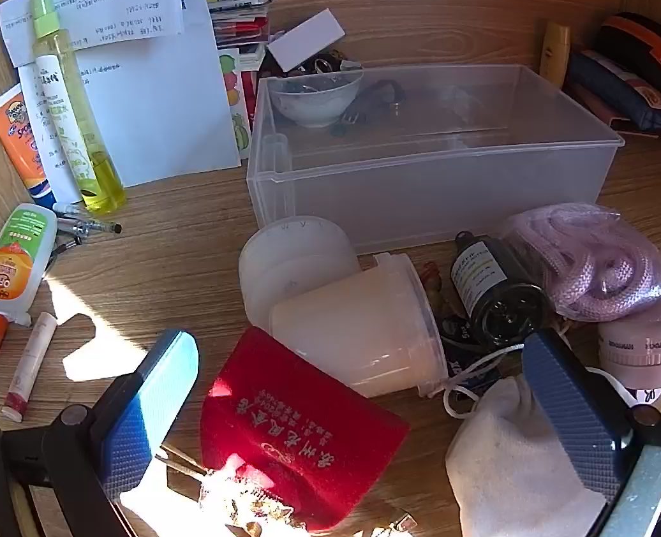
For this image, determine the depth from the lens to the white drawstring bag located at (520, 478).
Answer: about 4.7 inches
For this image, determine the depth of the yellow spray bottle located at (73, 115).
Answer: about 10.0 inches
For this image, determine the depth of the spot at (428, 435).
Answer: about 6.9 inches
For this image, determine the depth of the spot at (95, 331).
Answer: about 9.2 inches
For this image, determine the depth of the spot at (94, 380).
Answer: about 8.2 inches
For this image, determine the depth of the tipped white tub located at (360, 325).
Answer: about 6.1 inches
